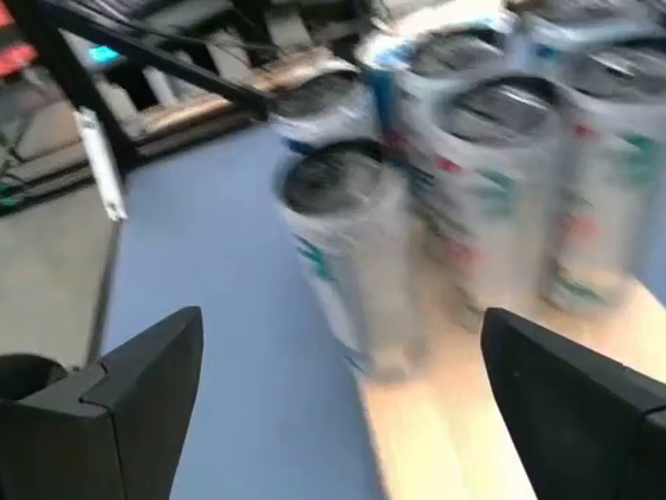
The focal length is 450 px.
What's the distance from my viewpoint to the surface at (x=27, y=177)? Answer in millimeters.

729

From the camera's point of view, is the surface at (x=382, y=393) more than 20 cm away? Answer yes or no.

Yes.

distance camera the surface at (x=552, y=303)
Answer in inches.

12.1

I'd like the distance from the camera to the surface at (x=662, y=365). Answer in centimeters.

26.7

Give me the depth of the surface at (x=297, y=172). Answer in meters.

0.219

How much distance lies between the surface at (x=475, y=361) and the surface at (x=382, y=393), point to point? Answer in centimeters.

6.5

